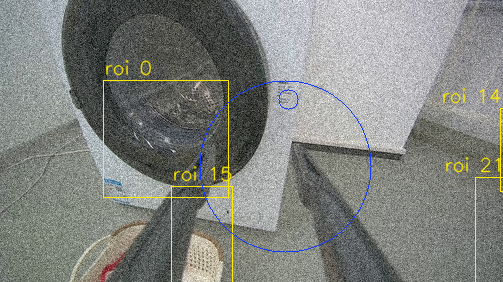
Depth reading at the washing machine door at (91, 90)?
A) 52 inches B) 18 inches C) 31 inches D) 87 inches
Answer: B
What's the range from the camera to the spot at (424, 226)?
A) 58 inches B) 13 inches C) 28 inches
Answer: C
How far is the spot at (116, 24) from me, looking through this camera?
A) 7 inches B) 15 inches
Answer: B
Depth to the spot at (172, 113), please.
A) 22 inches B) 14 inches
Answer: A
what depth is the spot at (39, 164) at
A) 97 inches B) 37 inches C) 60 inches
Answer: B
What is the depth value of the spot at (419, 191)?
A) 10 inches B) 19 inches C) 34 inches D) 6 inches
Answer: C
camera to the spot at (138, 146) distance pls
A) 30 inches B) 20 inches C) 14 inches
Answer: B
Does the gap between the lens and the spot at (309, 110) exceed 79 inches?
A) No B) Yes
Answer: A
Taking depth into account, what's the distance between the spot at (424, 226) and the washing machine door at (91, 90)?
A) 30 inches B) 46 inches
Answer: B
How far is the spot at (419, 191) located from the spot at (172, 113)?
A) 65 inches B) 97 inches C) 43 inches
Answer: C
